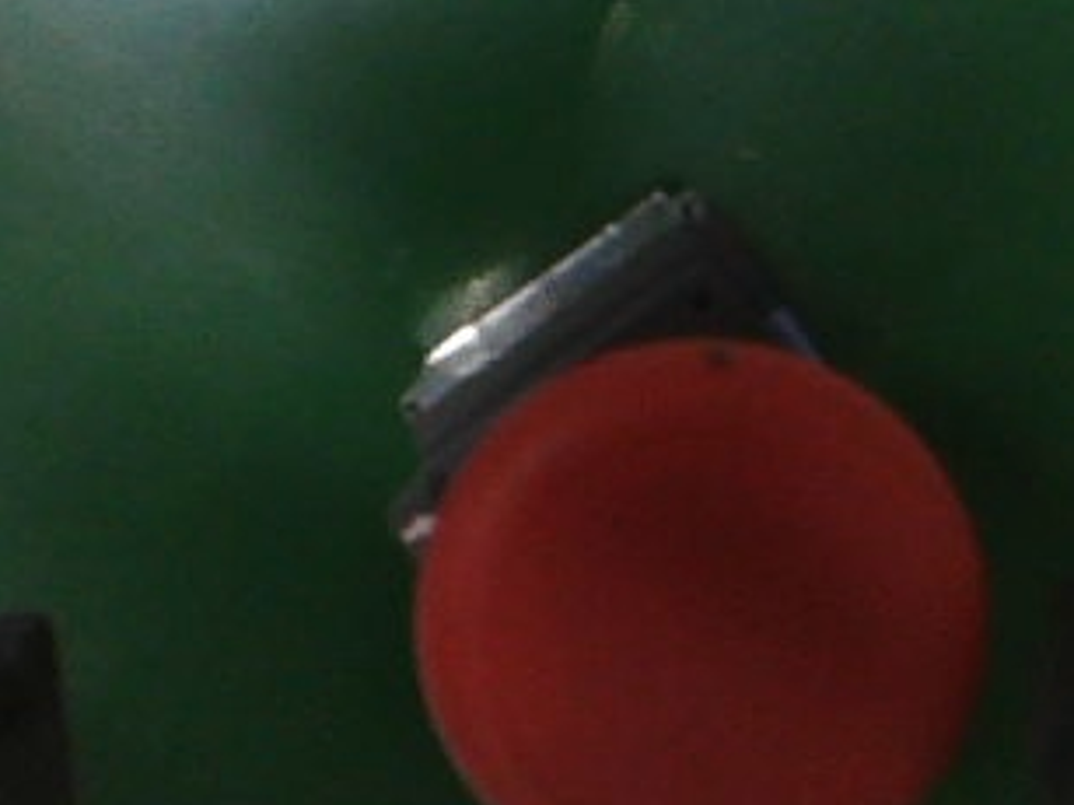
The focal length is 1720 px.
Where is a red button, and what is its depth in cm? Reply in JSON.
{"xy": [701, 593], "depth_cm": 12.9}
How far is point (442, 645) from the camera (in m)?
0.131
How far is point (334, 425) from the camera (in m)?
0.184
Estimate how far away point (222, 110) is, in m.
0.179
